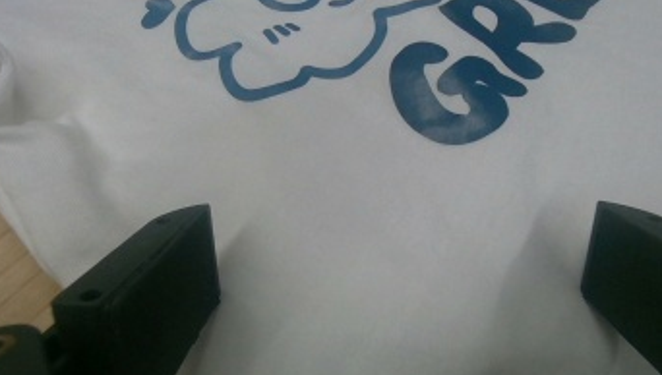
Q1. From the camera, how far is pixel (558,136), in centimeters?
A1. That's 11.8 cm.

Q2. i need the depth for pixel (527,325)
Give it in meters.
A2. It's roughly 0.082 m from the lens.

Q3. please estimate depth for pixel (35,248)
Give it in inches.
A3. Its depth is about 3.8 in.

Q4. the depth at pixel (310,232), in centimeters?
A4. It's 9.6 cm away.

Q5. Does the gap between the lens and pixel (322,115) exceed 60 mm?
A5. Yes

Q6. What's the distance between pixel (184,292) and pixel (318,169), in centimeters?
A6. Close to 5.3 cm.

